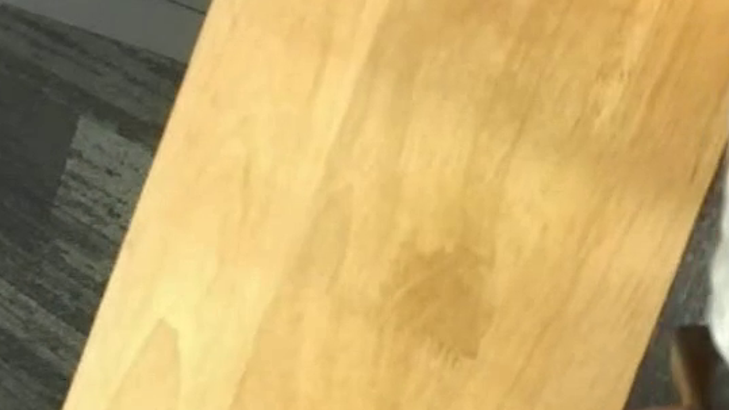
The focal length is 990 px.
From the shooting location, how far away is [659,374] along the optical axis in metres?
0.183

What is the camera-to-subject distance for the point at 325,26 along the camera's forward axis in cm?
32.7

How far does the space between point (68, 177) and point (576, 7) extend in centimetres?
138.3

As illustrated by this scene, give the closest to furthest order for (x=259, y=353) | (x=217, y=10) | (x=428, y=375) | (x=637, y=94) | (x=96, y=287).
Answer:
(x=637, y=94) → (x=428, y=375) → (x=259, y=353) → (x=217, y=10) → (x=96, y=287)

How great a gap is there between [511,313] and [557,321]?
15 mm

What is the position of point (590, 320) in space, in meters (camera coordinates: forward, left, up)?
(0.257, -0.059, -0.030)

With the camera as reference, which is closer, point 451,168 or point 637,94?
point 637,94

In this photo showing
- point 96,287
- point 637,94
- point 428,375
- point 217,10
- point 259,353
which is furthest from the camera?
point 96,287

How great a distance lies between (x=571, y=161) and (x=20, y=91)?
150.7 cm

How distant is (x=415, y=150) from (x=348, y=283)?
0.046 m

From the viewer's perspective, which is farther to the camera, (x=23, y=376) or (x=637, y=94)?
(x=23, y=376)

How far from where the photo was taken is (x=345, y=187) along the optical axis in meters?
0.314

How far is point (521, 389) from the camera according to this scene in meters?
0.267

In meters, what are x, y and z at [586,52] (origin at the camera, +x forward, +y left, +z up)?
(0.269, -0.060, 0.042)

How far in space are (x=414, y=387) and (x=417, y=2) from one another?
0.377ft

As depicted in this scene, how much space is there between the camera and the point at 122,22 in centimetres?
95.8

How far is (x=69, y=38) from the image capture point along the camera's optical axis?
5.249 feet

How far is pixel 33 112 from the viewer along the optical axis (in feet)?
5.366

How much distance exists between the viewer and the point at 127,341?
363mm

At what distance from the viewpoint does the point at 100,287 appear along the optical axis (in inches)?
59.41

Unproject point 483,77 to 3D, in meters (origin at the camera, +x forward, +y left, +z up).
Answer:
(0.288, -0.034, 0.037)

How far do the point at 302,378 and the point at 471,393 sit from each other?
0.061 meters

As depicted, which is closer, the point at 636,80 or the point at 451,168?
the point at 636,80
